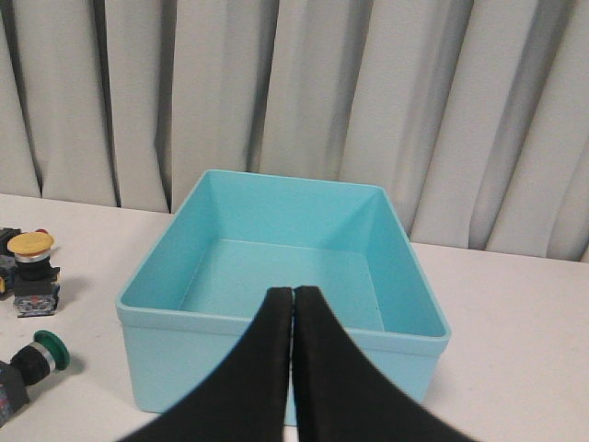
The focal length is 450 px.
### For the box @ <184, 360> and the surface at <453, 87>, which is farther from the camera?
the surface at <453, 87>

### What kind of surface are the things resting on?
A pale, flat tabletop

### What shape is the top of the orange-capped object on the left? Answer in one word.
Round

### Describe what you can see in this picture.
An open, empty light-blue bin sits on a pale tabletop in front of light grey curtains. At the left edge are a few small dark objects, one with an orange top and another with a green end. A dark, pointed shape, probably part of the gripper, rises from the bottom of the view.

